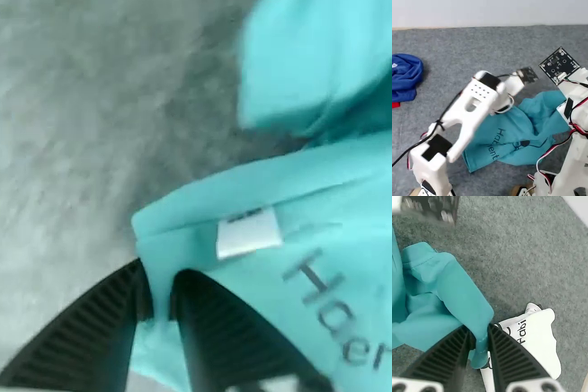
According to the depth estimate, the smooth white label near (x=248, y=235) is 127 mm from the camera.
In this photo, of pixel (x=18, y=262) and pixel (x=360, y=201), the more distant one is pixel (x=18, y=262).
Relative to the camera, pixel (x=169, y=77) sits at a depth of 162 mm.
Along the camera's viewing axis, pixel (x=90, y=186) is 176 mm out.
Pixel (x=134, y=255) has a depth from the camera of 184 mm.
